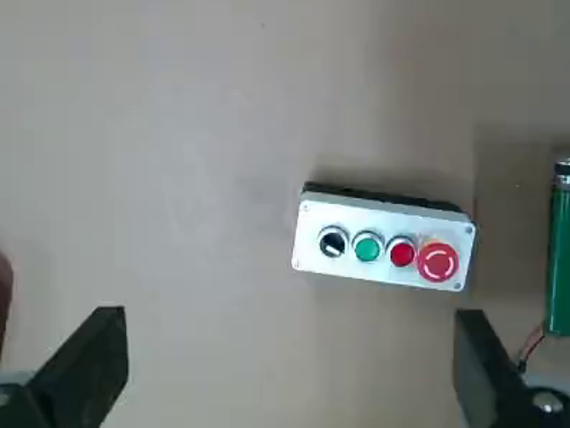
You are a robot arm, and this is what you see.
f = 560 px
end effector lateral offset to the control box @ <382, 247>:
5.8 centimetres to the right.
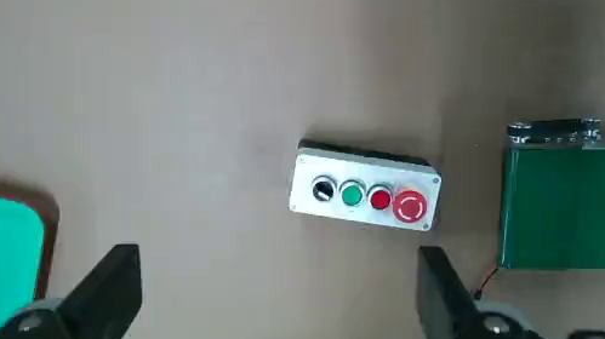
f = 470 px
end effector lateral offset to the control box @ <365, 194>:
6.9 centimetres to the right.
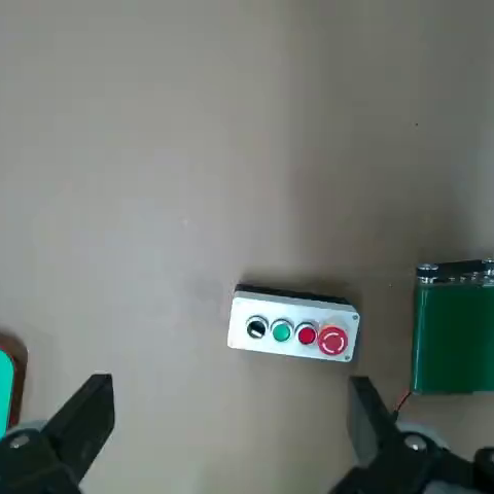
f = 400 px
end effector lateral offset to the control box @ <294, 327>:
5.5 centimetres to the right.
